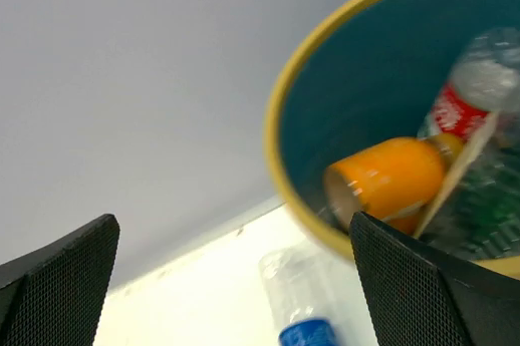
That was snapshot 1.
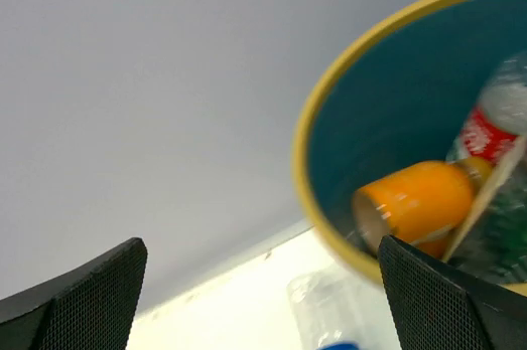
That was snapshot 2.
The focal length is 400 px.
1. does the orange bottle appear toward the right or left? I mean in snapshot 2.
right
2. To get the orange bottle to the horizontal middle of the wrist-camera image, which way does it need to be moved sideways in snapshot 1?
left
